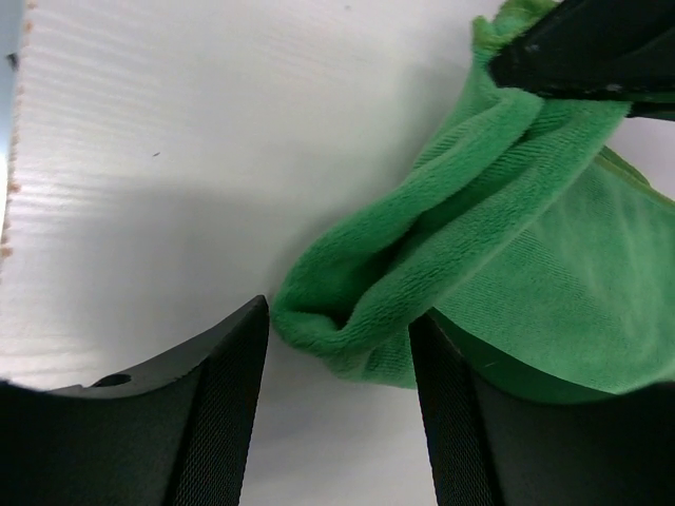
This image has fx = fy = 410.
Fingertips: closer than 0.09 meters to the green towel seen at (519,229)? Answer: yes
